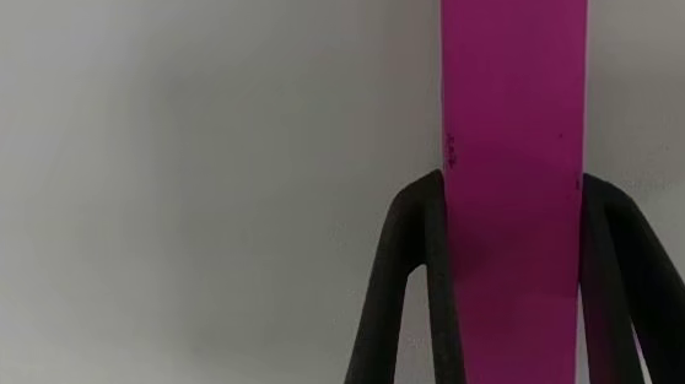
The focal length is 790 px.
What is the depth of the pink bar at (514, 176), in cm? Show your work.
Actual size: about 1.9 cm
Edges: (443, 176), (581, 176)
Size in pixels = 581 - 443 = 138 px
Distance from the camera = focal length * actual size / size in pixels = 790 * 1.9 / 138 = 10.9 cm
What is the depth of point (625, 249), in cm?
11.0
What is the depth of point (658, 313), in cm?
10.1
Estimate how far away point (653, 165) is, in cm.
12.9
